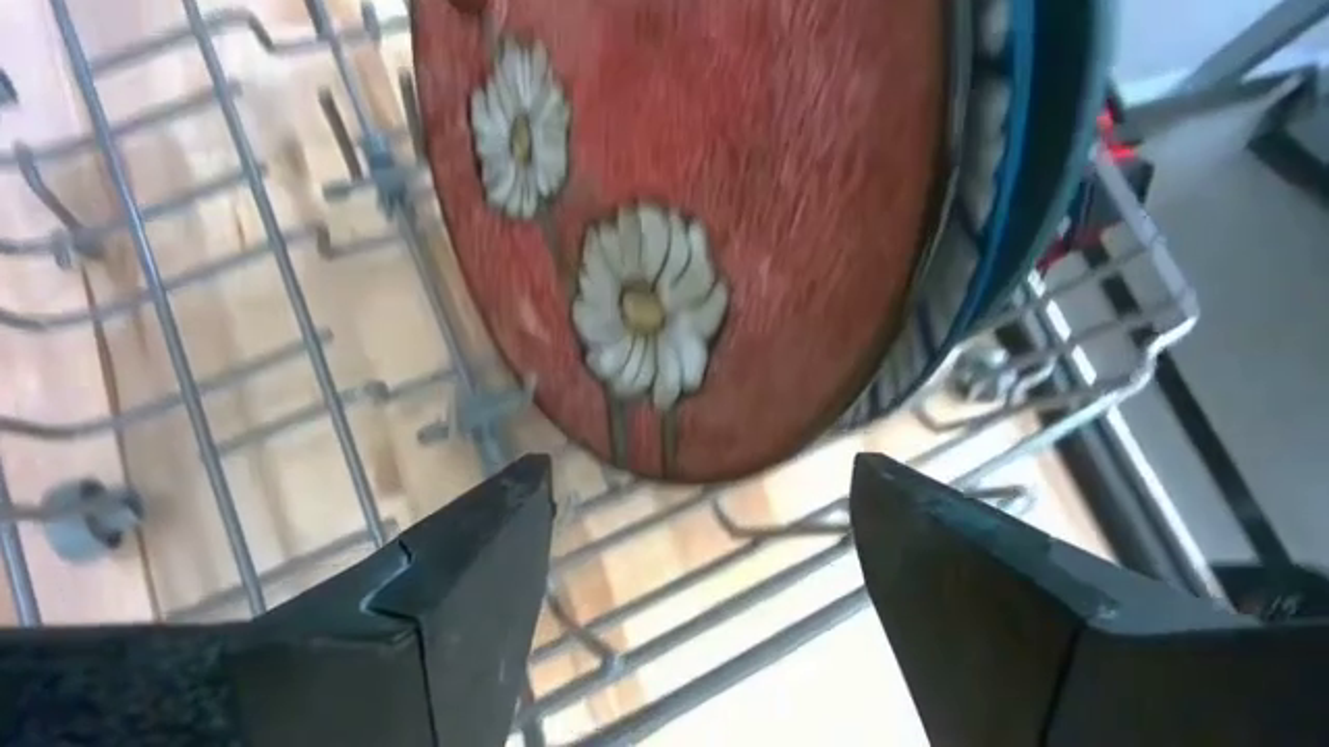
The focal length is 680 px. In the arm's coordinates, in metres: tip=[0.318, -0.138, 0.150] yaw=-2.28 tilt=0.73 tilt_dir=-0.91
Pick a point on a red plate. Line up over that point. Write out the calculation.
Red plate: at (750, 121)
Going straight down, the gripper lands at: (616, 560)
Offset right in the picture ≈ 0.012 m
Offset up in the picture ≈ 0.084 m
Picture right, in the arm's axes = (cos(yaw), sin(yaw)) = (cos(-2.28), sin(-2.28)) = (-0.651, -0.759)
Picture up, in the arm's axes = (-sin(yaw), cos(yaw)) = (0.759, -0.651)
Move = offset right × picture right + offset up × picture up = 0.012 × (-0.651, -0.759) + 0.084 × (0.759, -0.651) = (0.056, -0.064) m
Target = tip + move = (0.318, -0.138) + (0.056, -0.064) = (0.374, -0.202) m
Distance to move = √(0.056² + (-0.064)²) = 0.085 m
Lined up to begin with (within 0.02 m)? 0.085 ≥ 0.02, so no
